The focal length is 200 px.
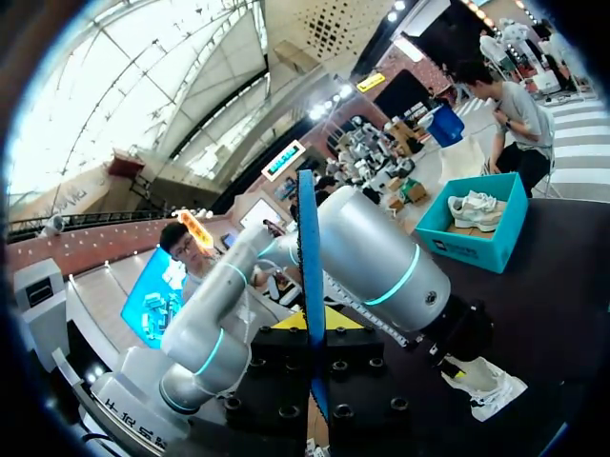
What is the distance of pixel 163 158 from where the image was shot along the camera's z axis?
13.753ft

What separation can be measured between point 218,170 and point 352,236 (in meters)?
8.079

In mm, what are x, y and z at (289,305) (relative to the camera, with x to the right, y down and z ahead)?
(-456, 1113, 2990)

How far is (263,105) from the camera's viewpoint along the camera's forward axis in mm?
5876

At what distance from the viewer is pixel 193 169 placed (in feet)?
18.865

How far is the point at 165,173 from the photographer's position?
15.073 feet

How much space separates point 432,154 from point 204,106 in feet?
20.106

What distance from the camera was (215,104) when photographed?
178.12 inches

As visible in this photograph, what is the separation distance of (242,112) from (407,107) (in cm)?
559.0

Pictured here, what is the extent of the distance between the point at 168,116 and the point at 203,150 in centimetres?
212.3

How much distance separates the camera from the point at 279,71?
5076mm

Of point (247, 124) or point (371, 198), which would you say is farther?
point (247, 124)

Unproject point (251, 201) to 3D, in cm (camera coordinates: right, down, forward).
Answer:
(-268.3, -131.6, 763.4)

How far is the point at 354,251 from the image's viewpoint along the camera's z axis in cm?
19.3

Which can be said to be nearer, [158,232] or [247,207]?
[158,232]

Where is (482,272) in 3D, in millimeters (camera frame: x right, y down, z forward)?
(504, 118, 455)

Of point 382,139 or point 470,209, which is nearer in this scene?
point 470,209

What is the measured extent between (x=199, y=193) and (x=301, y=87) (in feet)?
17.759

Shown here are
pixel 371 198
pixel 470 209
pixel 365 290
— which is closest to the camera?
pixel 365 290

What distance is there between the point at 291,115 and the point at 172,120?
14.254ft

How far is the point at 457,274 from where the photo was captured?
0.542 m

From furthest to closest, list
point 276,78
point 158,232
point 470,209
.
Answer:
point 276,78, point 158,232, point 470,209

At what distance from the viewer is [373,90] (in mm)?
5236
